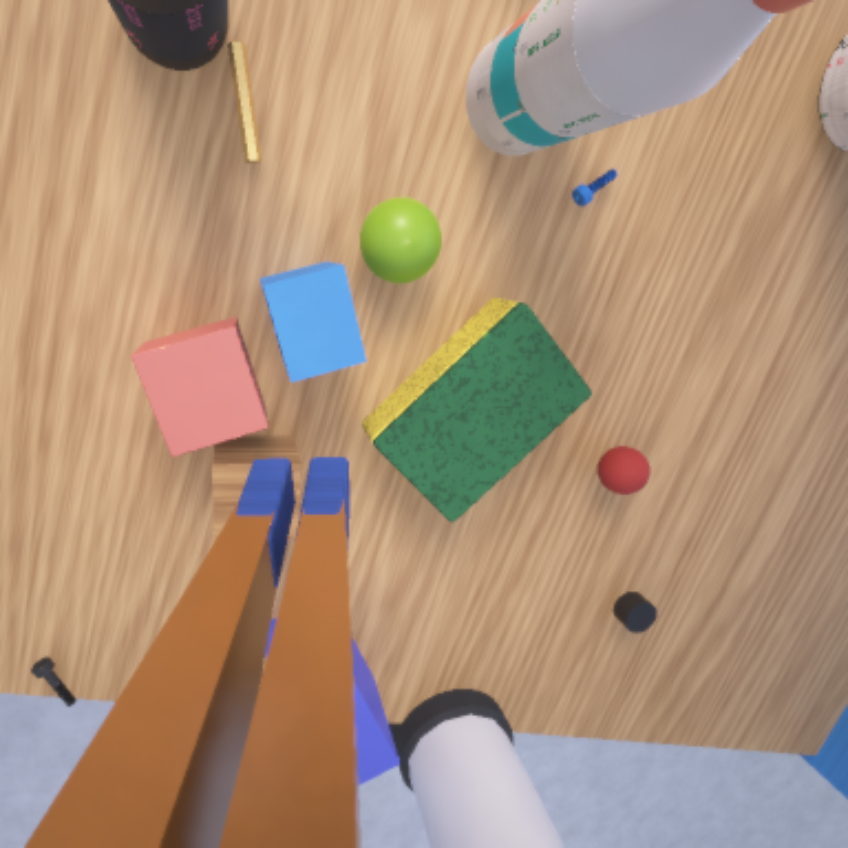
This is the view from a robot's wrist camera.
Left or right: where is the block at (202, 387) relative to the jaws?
left

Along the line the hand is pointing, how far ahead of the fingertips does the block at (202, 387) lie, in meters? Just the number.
0.133

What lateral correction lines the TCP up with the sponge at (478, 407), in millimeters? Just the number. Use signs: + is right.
+76

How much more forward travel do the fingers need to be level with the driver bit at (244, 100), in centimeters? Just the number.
19.3

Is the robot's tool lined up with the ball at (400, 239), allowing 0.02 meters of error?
no

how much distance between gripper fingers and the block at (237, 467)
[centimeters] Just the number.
15.3

